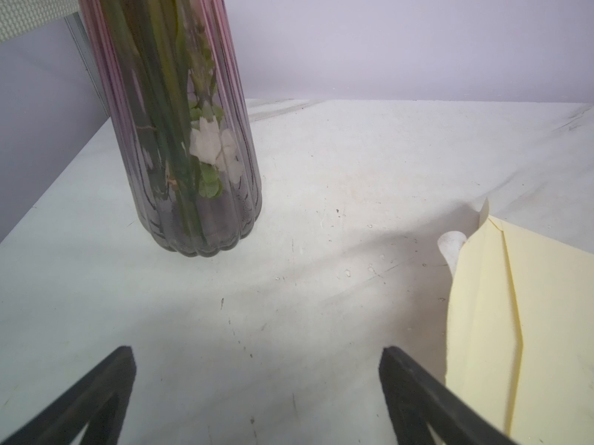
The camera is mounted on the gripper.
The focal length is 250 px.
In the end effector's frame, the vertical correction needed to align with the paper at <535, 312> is 0.039 m down.
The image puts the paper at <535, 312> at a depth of 0.167 m.
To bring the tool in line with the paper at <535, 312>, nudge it right.
